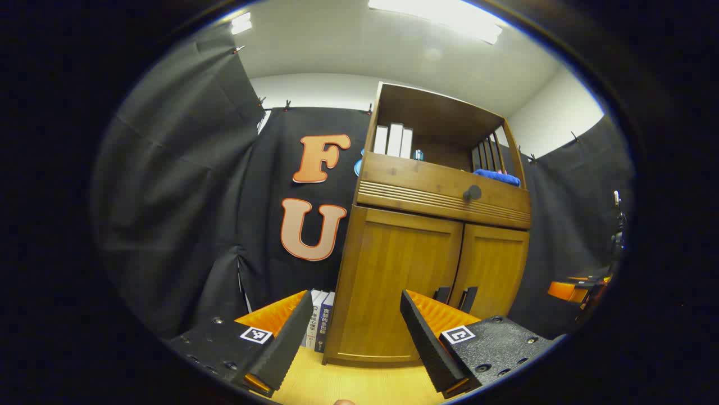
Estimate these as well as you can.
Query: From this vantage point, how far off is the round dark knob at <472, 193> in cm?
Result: ~36.8 cm.
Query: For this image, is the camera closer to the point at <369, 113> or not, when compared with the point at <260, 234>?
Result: No.
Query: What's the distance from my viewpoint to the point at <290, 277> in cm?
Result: ~79.5 cm.
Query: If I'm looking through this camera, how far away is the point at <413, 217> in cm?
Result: ~39.4 cm.
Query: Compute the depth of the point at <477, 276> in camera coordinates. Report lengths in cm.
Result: ~35.8 cm.
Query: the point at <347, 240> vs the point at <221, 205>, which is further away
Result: The point at <221, 205>.
